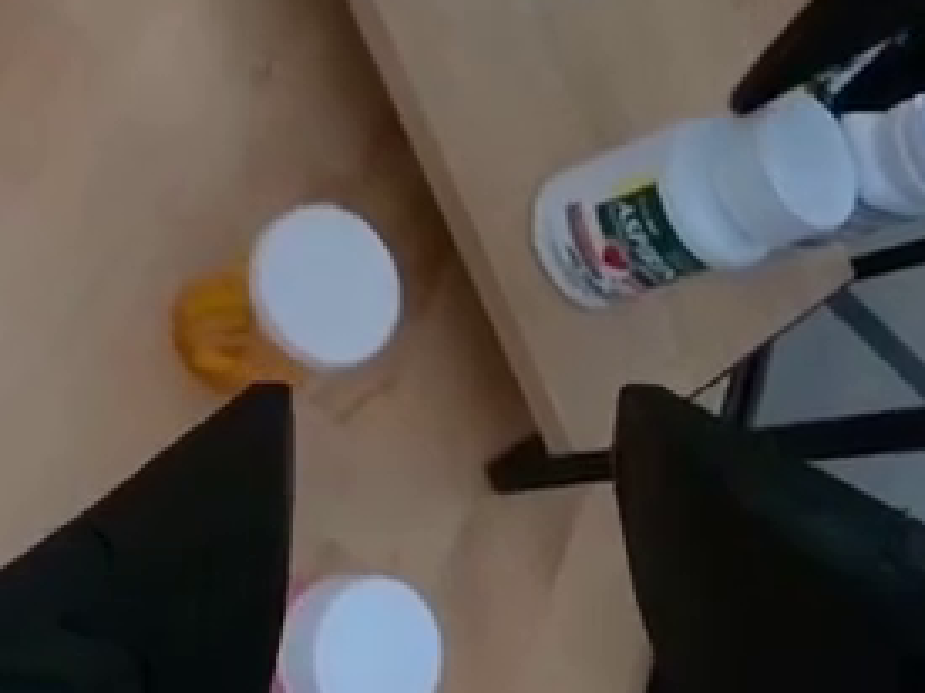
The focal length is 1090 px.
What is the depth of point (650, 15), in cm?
44.6
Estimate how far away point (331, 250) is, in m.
0.304
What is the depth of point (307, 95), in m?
0.397
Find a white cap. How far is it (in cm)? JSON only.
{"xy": [324, 260], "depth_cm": 30.3}
